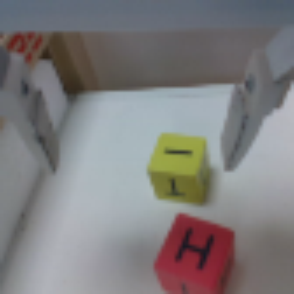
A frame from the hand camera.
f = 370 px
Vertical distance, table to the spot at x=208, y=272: 1.4 in
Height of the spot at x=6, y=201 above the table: 0.9 in
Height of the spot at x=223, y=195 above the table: 0.0 in
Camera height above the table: 8.9 in
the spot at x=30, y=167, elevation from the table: 0.6 in
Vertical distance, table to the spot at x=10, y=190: 0.9 in
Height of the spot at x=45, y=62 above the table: 2.1 in
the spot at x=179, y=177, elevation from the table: 1.3 in
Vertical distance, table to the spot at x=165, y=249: 1.4 in
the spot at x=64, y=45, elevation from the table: 1.7 in
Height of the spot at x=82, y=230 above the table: 0.0 in
